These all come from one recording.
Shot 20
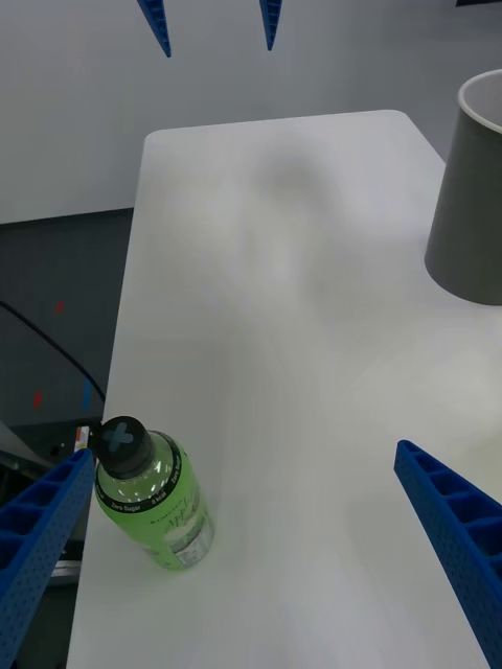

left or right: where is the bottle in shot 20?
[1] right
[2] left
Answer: [2]
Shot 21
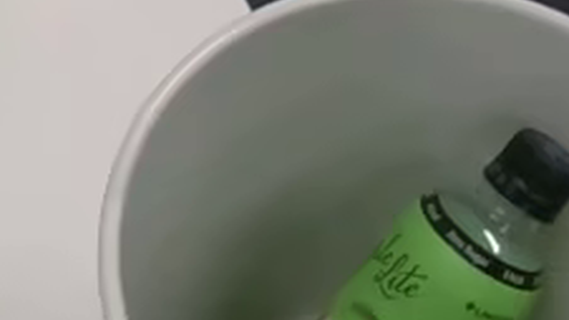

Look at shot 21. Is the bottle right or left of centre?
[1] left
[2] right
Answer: [2]
